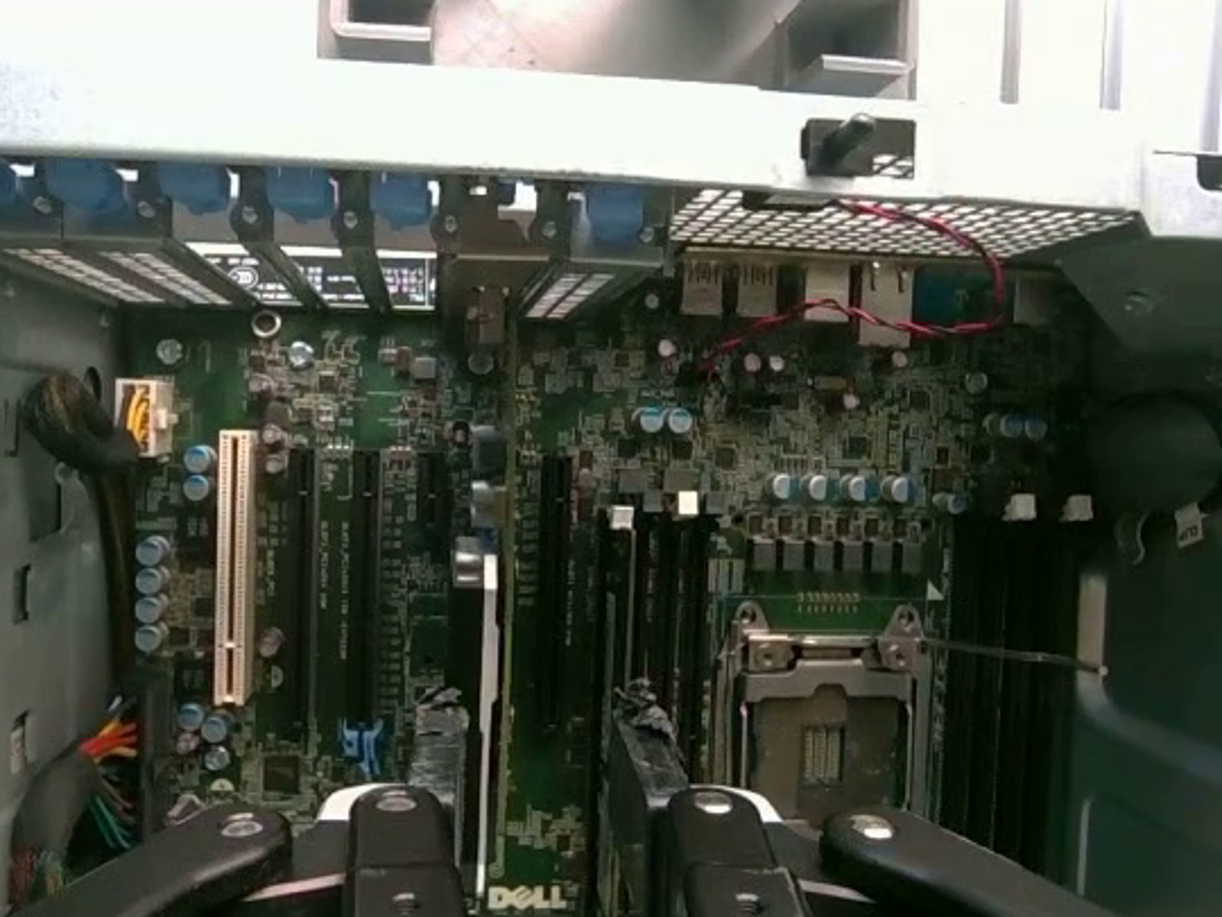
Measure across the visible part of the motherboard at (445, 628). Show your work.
Physical size ≈ 27.3 cm
Opposite edges: (139, 648), (952, 595)
Apparent size = √((952 − 139)² + (648 − 595)²) = 815 px
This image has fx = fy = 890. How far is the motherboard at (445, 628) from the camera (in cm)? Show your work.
Depth = focal length × physical size ÷ apparent size = 890 × 27.3 ÷ 815 = 29.8 cm
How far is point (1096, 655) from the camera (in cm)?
30.6
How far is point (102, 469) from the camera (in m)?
0.233
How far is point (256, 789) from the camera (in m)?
0.292
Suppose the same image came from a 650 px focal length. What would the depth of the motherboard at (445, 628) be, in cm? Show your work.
Depth = focal length × physical size ÷ apparent size = 650 × 27.3 ÷ 815 = 21.8 cm
